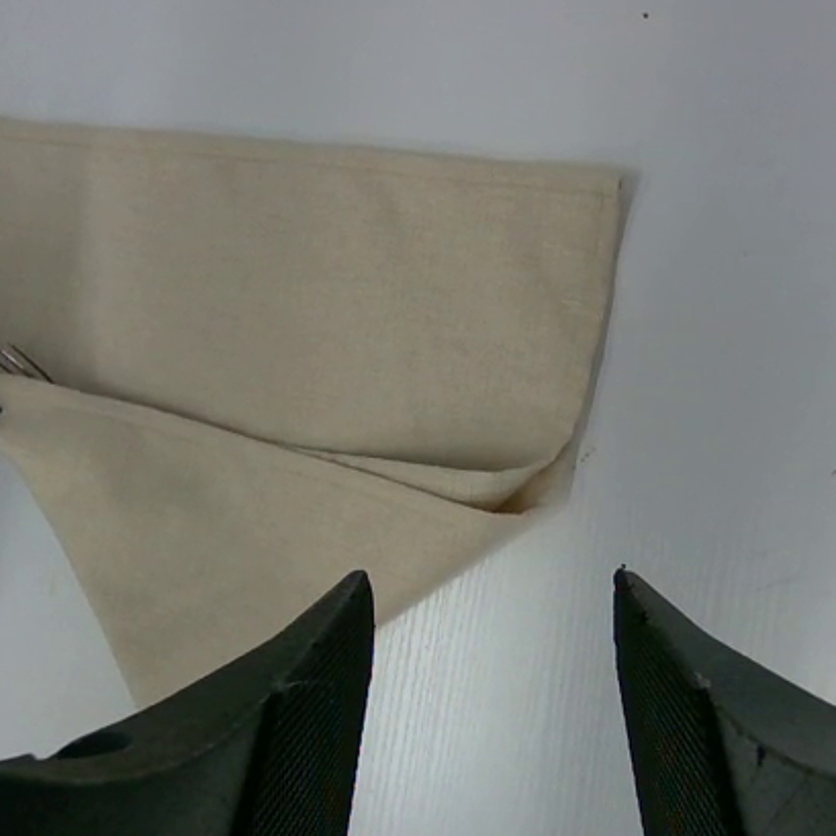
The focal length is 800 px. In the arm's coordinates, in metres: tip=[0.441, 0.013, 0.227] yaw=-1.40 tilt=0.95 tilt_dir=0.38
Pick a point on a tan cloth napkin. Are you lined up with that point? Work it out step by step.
Tan cloth napkin: at (315, 354)
Spot straight below the gripper: (635, 542)
Offset right in the picture ~ -0.158 m
Offset up in the picture ~ 0.094 m
Picture right, in the arm's axes = (cos(yaw), sin(yaw)) = (cos(-1.40), sin(-1.40)) = (0.170, -0.985)
Picture up, in the arm's axes = (-sin(yaw), cos(yaw)) = (0.985, 0.170)
Move = offset right * picture right + offset up * picture up = -0.158 * (0.170, -0.985) + 0.094 * (0.985, 0.170) = (0.066, 0.172) m
Target = tip + move = (0.441, 0.013) + (0.066, 0.172) = (0.507, 0.185) m
Length of the move = sqrt(0.066**2 + 0.172**2) = 0.184 m
Lined up (within 0.02 m)? 0.184 >= 0.02, so no
